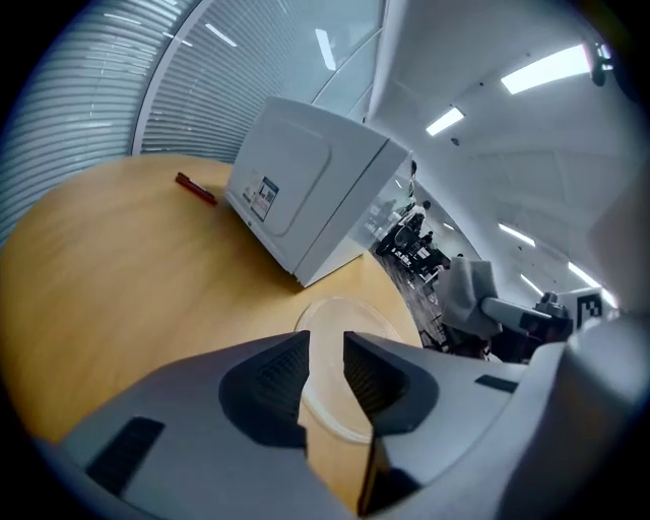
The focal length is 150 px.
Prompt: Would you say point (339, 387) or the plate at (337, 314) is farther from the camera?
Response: It's the plate at (337, 314).

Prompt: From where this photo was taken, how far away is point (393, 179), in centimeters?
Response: Depth: 15.8 centimeters.

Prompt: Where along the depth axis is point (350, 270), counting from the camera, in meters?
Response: That's 0.433 meters.

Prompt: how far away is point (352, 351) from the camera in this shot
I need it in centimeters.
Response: I'd say 9.1 centimeters.

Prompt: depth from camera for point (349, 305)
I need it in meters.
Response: 0.304 meters from the camera.

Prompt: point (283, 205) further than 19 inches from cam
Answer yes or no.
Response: no

